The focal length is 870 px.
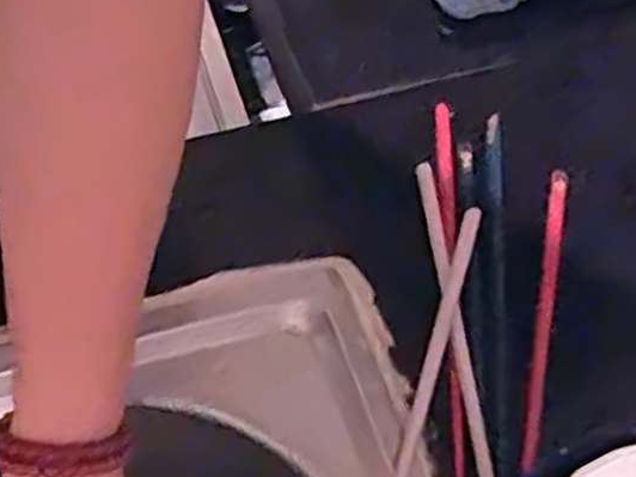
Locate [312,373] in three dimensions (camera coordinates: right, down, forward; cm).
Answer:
(-0.3, 6.9, 44.4)

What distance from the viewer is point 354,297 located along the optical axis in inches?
18.60

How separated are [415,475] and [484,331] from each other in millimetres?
88

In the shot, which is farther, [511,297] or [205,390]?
[511,297]

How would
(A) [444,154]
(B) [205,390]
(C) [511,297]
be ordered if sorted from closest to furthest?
(B) [205,390] < (C) [511,297] < (A) [444,154]

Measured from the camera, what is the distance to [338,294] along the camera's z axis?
468mm

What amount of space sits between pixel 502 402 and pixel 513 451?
25 millimetres

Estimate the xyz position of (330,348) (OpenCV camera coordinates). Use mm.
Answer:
(6, 57, 449)

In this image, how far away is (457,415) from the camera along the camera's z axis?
44.7 cm

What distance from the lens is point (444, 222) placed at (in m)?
0.499

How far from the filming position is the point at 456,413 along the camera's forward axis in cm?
44.8

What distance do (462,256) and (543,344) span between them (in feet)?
0.203

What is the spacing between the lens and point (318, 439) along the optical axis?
16.94 inches

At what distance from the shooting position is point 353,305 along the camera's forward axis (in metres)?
0.469

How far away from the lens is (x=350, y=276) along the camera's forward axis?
18.85 inches

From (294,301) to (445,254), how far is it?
0.288 feet

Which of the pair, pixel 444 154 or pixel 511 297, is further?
pixel 444 154

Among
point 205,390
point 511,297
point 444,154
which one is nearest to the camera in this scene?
point 205,390

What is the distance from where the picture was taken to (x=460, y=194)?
51.6 cm

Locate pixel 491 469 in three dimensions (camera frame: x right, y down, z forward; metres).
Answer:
(0.082, 0.111, 0.432)

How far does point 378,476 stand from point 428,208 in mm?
158

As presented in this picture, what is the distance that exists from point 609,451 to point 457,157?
229 mm
